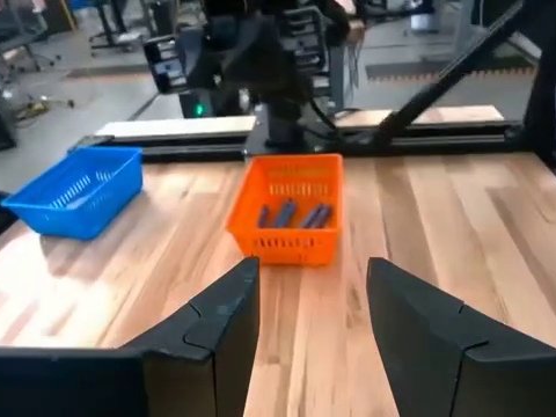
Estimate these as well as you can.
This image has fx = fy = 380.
### Tell me whether the surface at 436,320 is closer to the camera than the surface at 487,159.
A: Yes
B: No
A

### How far off is the surface at 213,299 from whoever took this picture?
A: 13 cm
B: 8 cm
B

### Please report the distance between the lens and the surface at 219,322.
A: 11 cm
B: 7 cm
B

### Roughly how far is the surface at 213,299 from the surface at 219,322 in the actual scene in cm? A rough figure will do.
1 cm.

